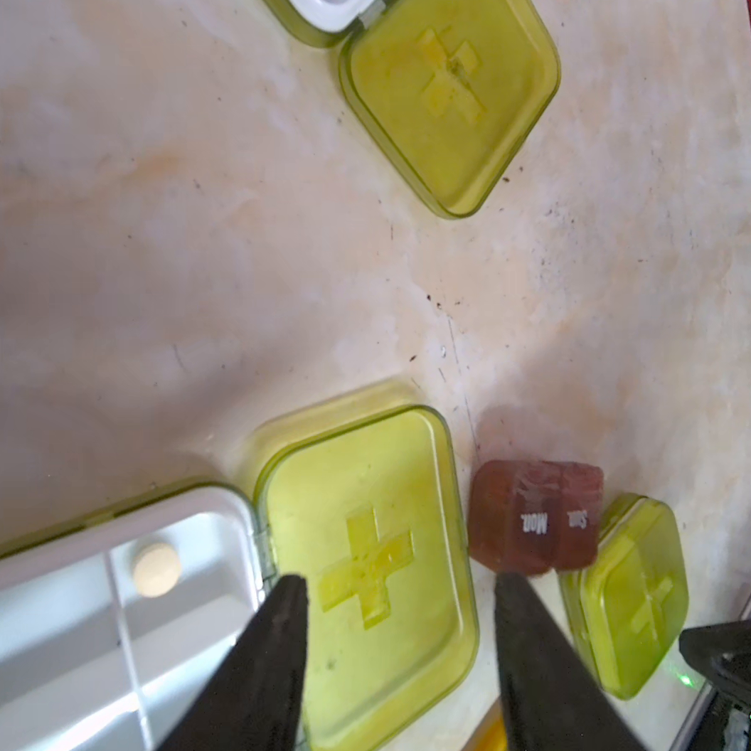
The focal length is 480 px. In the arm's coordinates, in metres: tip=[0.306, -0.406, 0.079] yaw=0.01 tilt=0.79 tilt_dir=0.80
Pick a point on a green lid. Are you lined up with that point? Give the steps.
Green lid: pixel (359, 506)
Spot straight below the gripper: (279, 519)
Error right in the image ≈ 0.028 m
Error up in the image ≈ -0.001 m
Image right, in the arm's axes = (cos(yaw), sin(yaw)) = (cos(0.01), sin(0.01)) = (1.000, 0.010)
Image up, in the arm's axes = (-sin(yaw), cos(yaw)) = (-0.010, 1.000)
Move = error right × image right + error up × image up = 0.028 × (1.000, 0.010) + (-0.001) × (-0.010, 1.000) = (0.028, -0.001) m
Goal = tip + move = (0.306, -0.406) + (0.028, -0.001) = (0.334, -0.407) m
Distance to move = √(0.028² + (-0.001)²) = 0.028 m
Lined up (within 0.02 m)? 0.028 ≥ 0.02, so no
